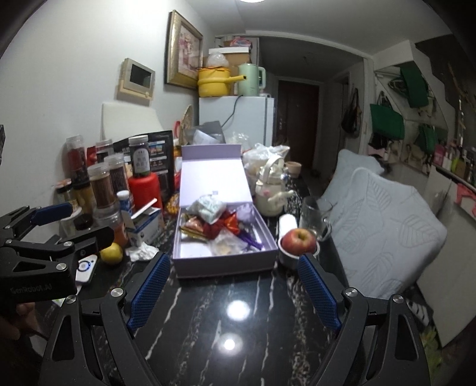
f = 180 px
Question: Is an apple in the frame? Answer yes or no.
Answer: Yes

Question: Find a black counter and give the pixel. If it isn't there, say "None".
Answer: 238,341

Question: Give the pixel coordinates of an open lilac box. If it isn't there, say "None".
Answer: 221,261

